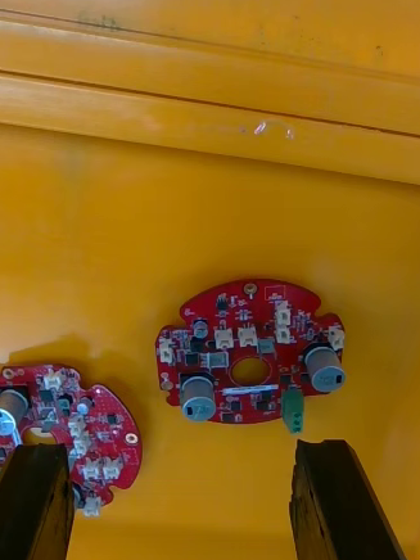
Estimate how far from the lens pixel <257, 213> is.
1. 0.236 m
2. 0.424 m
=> 1.
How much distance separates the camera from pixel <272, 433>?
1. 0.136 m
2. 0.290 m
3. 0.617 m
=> 2.
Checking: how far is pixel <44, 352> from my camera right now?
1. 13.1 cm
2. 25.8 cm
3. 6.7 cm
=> 2.
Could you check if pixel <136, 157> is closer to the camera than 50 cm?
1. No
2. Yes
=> 2.
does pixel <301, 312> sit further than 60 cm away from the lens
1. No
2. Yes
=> 1.
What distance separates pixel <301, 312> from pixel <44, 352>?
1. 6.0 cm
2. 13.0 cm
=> 2.
